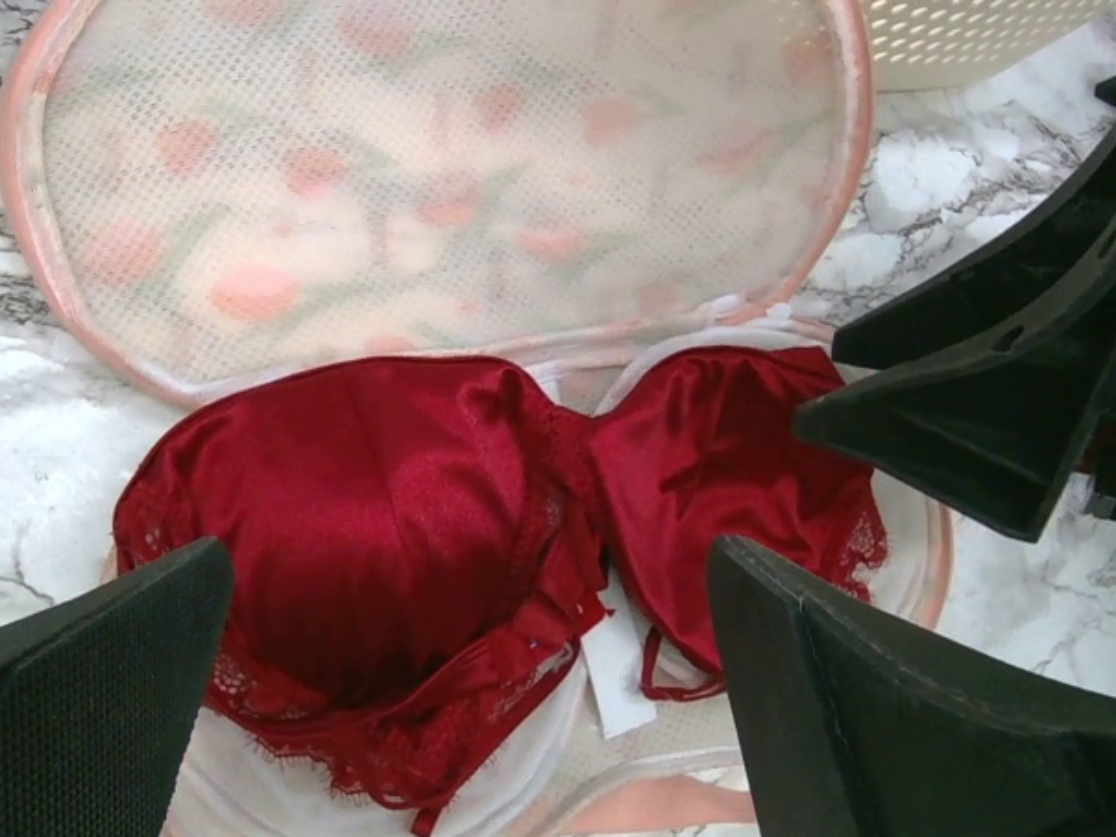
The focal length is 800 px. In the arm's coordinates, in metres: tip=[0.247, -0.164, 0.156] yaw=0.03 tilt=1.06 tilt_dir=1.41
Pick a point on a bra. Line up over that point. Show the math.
Bra: at (420, 503)
Going straight down, the gripper lands at: (376, 563)
Gap right in the image ≈ 0.013 m
Gap up in the image ≈ 0.019 m
Image right, in the arm's axes = (cos(yaw), sin(yaw)) = (cos(0.03), sin(0.03)) = (1.000, 0.030)
Image up, in the arm's axes = (-sin(yaw), cos(yaw)) = (-0.030, 1.000)
Move = gap right × image right + gap up × image up = 0.013 × (1.000, 0.030) + 0.019 × (-0.030, 1.000) = (0.012, 0.019) m
Goal = tip + move = (0.247, -0.164) + (0.012, 0.019) = (0.259, -0.145) m
Distance to move = √(0.012² + 0.019²) = 0.022 m
Lined up already (within 0.02 m)? 0.022 ≥ 0.02, so no
